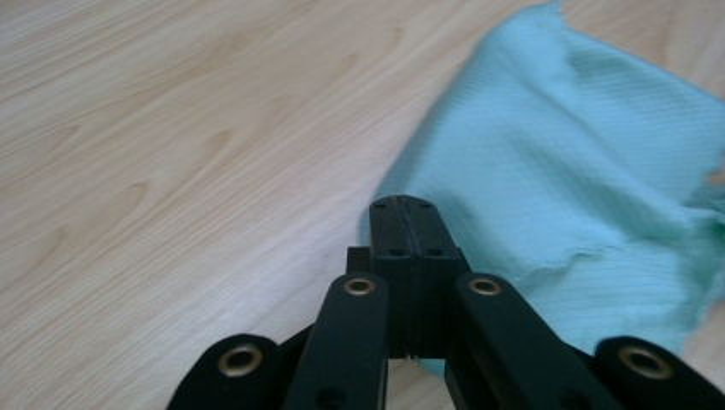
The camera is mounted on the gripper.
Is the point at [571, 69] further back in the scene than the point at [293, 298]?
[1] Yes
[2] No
[1]
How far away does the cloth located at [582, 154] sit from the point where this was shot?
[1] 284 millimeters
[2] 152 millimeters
[2]
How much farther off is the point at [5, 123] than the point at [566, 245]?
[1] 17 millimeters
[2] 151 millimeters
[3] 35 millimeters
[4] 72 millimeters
[4]
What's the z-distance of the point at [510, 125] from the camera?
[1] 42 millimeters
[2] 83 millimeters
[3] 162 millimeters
[3]
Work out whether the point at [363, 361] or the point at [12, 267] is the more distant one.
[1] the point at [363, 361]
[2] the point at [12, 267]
[2]
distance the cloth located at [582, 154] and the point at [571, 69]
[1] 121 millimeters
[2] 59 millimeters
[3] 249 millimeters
[2]
